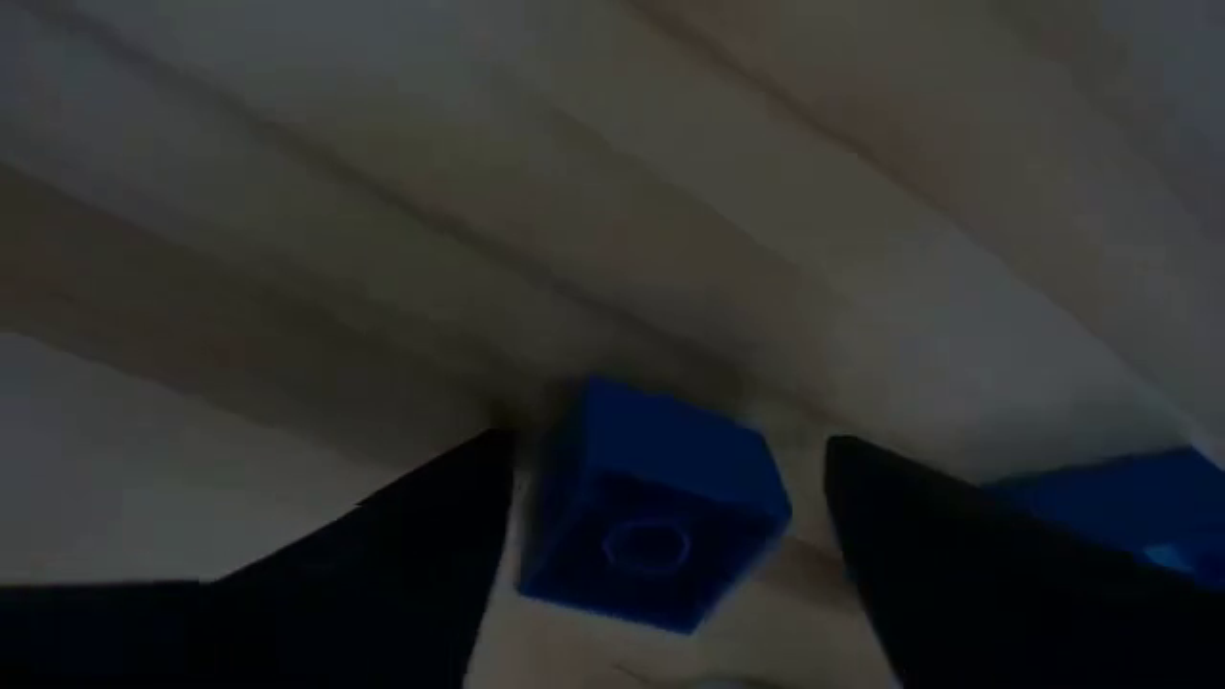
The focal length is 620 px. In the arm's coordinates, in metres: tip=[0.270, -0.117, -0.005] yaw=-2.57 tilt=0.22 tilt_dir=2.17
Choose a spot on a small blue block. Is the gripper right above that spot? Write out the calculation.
Small blue block: at (651, 502)
Spot straight below the gripper: (677, 454)
Offset right in the picture ≈ -0.005 m
Offset up in the picture ≈ 0.007 m, ignoring height (the point only appears below the landing spot because of the viewpoint)
Picture right, in the arm's axes = (cos(yaw), sin(yaw)) = (cos(-2.57), sin(-2.57)) = (-0.841, -0.541)
Picture up, in the arm's axes = (-sin(yaw), cos(yaw)) = (0.541, -0.841)
Move = offset right · picture right + offset up · picture up = -0.005 · (-0.841, -0.541) + 0.007 · (0.541, -0.841) = (0.008, -0.003) m
New position = tip + move = (0.270, -0.117) + (0.008, -0.003) = (0.278, -0.120) m
Distance to move = √(0.008² + (-0.003)²) = 0.009 m
Lined up (within 0.02 m)? 0.009 < 0.02, so yes
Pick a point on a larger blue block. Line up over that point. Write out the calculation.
Larger blue block: at (1130, 508)
Spot straight below the gripper: (677, 454)
Offset right in the picture ≈ 0.082 m
Offset up in the picture ≈ -0.010 m
Picture right, in the arm's axes = (cos(yaw), sin(yaw)) = (cos(-2.57), sin(-2.57)) = (-0.841, -0.541)
Picture up, in the arm's axes = (-sin(yaw), cos(yaw)) = (0.541, -0.841)
Move = offset right · picture right + offset up · picture up = 0.082 · (-0.841, -0.541) + (-0.010) · (0.541, -0.841) = (-0.074, -0.036) m
New position = tip + move = (0.270, -0.117) + (-0.074, -0.036) = (0.196, -0.153) m
Distance to move = √((-0.074)² + (-0.036)²) = 0.082 m
Lined up before the move (within 0.02 m)? 0.082 ≥ 0.02, so no
